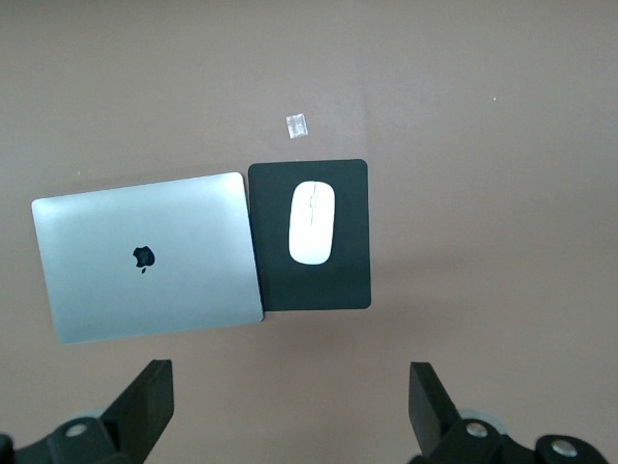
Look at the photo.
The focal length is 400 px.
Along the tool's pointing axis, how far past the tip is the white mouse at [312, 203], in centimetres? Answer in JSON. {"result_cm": 38.0}
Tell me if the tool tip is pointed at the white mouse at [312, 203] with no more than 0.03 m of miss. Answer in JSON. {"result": false}
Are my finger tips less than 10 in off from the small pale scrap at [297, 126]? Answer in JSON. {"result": false}
